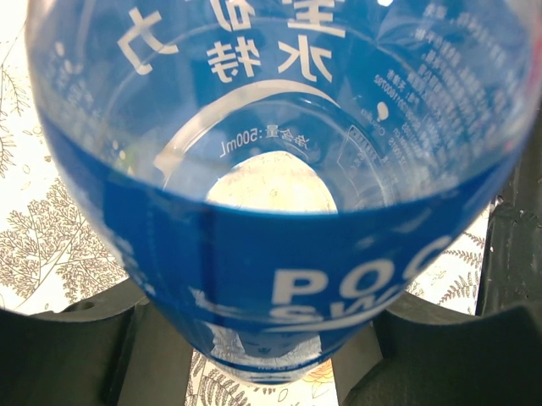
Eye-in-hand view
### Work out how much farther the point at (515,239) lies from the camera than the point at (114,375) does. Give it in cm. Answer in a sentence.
The distance from the camera to the point at (515,239) exceeds that to the point at (114,375) by 22.0 centimetres.

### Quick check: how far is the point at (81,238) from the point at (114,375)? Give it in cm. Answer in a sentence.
The distance from the point at (81,238) to the point at (114,375) is 18.1 centimetres.

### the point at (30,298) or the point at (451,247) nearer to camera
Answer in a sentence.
Of the point at (30,298) and the point at (451,247), the camera is closer to the point at (30,298).

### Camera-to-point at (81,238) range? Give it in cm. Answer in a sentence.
The camera is separated from the point at (81,238) by 22.2 centimetres.

